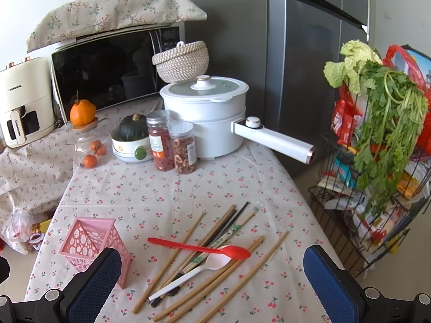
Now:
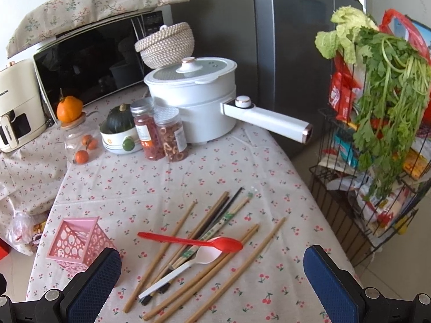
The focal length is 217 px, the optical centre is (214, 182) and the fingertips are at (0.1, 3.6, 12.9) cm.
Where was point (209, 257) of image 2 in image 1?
[218, 263]
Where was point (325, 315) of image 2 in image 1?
[326, 318]
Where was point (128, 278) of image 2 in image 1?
[137, 281]
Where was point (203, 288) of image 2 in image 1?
[212, 292]
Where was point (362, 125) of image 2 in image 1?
[363, 149]
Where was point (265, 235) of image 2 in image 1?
[270, 246]
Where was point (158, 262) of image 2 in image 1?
[168, 266]
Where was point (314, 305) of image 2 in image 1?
[315, 309]
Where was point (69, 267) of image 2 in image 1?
[81, 265]
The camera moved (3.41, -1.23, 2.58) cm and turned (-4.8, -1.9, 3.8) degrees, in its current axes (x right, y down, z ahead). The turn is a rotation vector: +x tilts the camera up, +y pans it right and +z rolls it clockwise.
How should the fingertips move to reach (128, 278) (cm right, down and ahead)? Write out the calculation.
In image 1: (137, 281)
Lens distortion: too large to triangulate
Estimated depth ≈ 30.7 cm
Right of the camera ≈ -13.9 cm
Down from the camera ≈ 15.7 cm
From the fingertips = (right, down, depth) - fingertips = (-13.9, 15.7, 30.7) - (0.1, 3.6, 12.9) = (-14.0, 12.1, 17.8) cm
Would closing now pinch that exact spot? no
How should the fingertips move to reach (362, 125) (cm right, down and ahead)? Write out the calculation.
In image 1: (363, 149)
Lens distortion: too large to triangulate
Estimated depth ≈ 24.8 cm
Right of the camera ≈ 21.3 cm
Down from the camera ≈ -8.2 cm
From the fingertips = (right, down, depth) - fingertips = (21.3, -8.2, 24.8) - (0.1, 3.6, 12.9) = (21.2, -11.8, 11.9) cm
Would closing now pinch that exact spot? no
